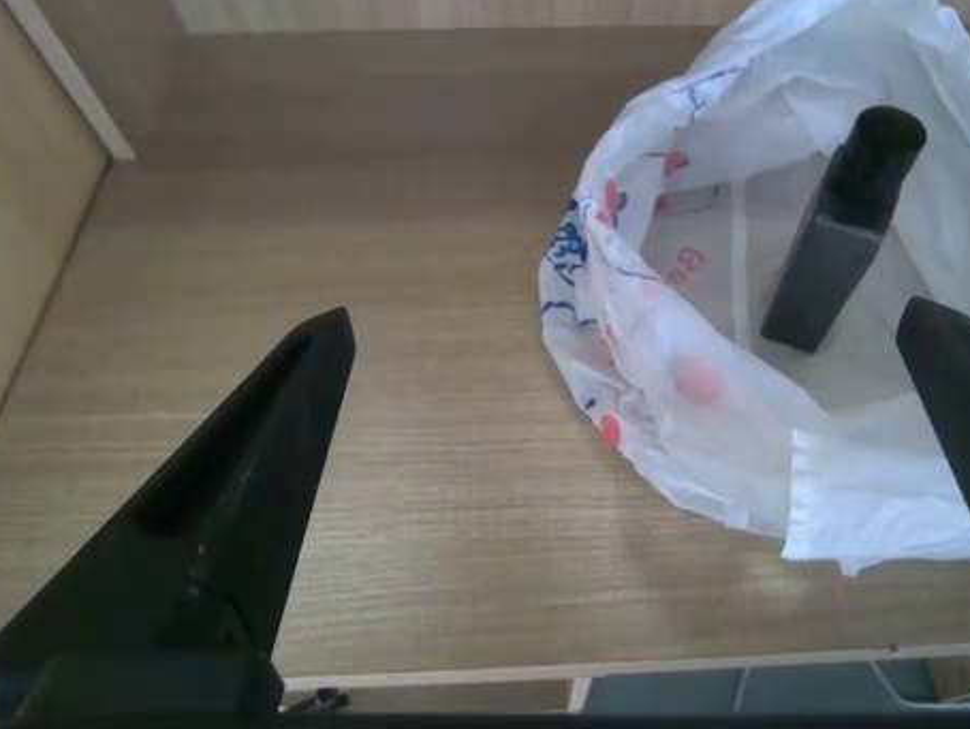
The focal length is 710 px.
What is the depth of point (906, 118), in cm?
28.8
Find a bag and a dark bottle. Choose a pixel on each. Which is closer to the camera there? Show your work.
Bag: at (778, 437), depth ≈ 25.5 cm
Dark bottle: at (845, 225), depth ≈ 29.9 cm
Depths: 25.5 < 29.9
Closer: bag
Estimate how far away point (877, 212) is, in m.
0.30
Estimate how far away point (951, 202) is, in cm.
37.2
